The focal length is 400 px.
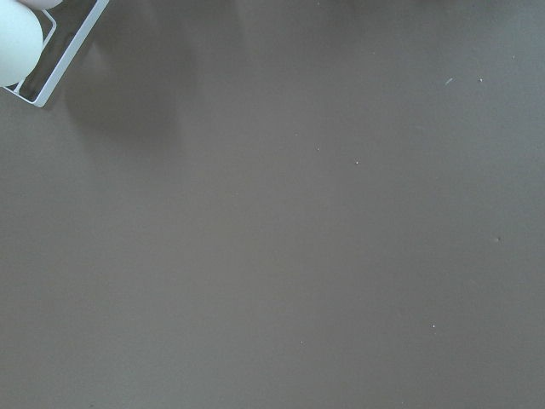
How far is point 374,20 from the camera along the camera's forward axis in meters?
0.41

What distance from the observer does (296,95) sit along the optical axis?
1.338 feet

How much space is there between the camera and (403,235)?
398 mm

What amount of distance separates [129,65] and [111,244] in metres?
0.19

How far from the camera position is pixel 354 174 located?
1.321 ft

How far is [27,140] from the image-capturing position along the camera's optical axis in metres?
0.41

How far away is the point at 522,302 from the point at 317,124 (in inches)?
10.67

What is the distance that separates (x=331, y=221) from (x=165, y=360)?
21.7 centimetres

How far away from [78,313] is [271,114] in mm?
281

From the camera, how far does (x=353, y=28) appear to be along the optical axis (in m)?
0.41

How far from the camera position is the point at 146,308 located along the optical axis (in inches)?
15.76

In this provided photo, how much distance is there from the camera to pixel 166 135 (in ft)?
1.34

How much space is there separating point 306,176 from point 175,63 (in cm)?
18.0

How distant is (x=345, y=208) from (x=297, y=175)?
5.9cm

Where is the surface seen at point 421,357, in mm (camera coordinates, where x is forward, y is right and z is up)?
(392, 147, -149)

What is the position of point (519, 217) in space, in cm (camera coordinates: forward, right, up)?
(39.7, 24.7, -1.1)

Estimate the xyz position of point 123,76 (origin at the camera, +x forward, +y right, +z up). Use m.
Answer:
(0.413, -0.156, 0.136)

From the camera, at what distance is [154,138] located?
0.41 meters
